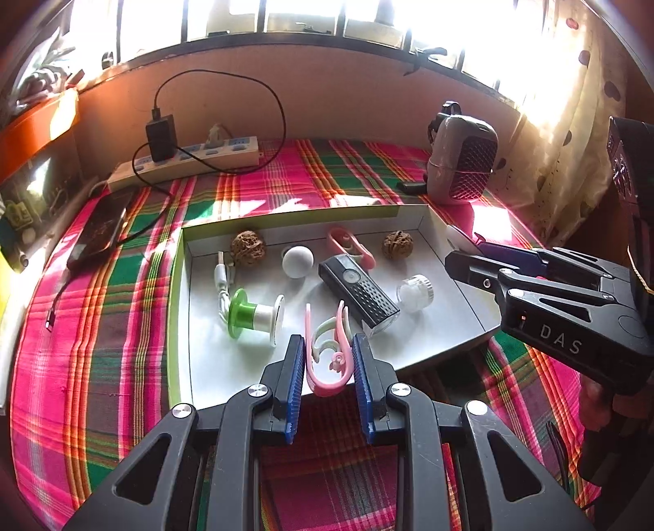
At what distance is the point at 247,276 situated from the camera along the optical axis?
0.658ft

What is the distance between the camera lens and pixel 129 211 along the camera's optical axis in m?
0.250

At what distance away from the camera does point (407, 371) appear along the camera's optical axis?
14.3 cm

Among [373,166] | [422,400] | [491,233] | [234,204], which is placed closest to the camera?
[422,400]

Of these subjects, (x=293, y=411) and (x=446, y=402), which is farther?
(x=446, y=402)

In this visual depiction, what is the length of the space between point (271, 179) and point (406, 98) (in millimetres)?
350

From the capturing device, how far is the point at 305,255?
0.193 m

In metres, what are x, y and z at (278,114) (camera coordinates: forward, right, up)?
(0.392, -0.089, 0.303)

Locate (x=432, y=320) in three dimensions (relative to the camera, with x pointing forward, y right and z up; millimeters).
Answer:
(193, 87, -36)

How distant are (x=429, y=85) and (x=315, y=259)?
475 millimetres

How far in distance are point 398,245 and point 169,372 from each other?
0.198 meters

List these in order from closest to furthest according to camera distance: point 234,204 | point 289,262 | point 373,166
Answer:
point 289,262 < point 234,204 < point 373,166

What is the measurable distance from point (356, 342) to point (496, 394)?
146mm

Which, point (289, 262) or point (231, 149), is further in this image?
point (231, 149)

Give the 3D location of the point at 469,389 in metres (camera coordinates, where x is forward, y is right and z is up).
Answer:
(0.156, 0.108, -0.085)

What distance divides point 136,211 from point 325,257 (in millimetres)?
258

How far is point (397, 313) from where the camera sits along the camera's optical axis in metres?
0.169

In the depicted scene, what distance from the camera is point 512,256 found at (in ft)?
0.465

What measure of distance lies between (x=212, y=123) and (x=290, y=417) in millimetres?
486

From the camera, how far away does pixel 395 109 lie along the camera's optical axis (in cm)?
42.2

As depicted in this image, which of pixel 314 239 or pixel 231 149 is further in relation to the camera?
pixel 231 149

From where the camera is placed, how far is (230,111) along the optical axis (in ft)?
1.184

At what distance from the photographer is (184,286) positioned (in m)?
0.171
